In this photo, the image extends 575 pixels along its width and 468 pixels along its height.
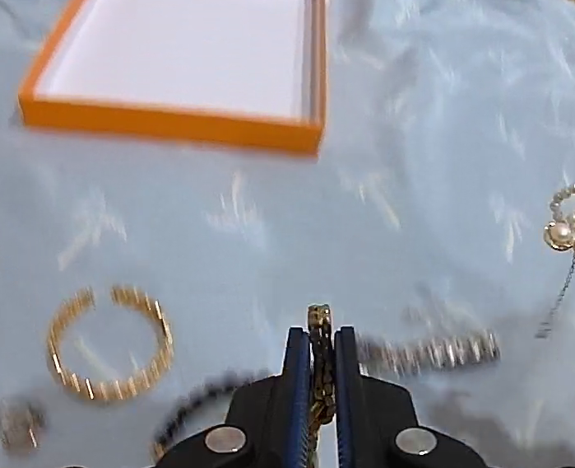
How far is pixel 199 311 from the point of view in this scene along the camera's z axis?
0.804ft

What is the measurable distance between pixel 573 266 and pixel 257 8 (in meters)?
0.335

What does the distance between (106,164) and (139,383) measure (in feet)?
0.478

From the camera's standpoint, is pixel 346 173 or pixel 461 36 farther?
pixel 461 36

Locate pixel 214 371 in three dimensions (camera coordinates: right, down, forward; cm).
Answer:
(-3.4, 6.3, 22.6)

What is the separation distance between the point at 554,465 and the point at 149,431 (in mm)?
194

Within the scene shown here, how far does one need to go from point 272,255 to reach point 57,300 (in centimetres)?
11.6

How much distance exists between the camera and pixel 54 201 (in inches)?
10.78

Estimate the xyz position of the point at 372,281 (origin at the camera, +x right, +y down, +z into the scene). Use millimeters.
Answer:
(46, 26, 273)

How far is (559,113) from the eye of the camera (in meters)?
0.434

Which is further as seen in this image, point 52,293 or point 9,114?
point 9,114

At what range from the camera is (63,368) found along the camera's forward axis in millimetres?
211

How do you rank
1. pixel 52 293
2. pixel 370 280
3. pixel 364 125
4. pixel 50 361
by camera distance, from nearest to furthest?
pixel 50 361 → pixel 52 293 → pixel 370 280 → pixel 364 125

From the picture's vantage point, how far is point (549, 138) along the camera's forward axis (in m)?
0.400

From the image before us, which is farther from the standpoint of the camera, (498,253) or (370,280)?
(498,253)

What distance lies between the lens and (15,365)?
0.207 m

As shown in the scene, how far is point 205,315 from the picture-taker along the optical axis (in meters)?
0.244

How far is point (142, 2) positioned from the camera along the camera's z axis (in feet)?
1.335

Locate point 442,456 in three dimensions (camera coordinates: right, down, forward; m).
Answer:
(0.023, 0.034, 0.070)

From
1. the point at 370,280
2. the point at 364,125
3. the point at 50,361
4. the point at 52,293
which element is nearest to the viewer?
the point at 50,361

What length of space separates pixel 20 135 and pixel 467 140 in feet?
1.074

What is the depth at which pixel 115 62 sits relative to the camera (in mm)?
359

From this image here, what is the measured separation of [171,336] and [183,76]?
210mm
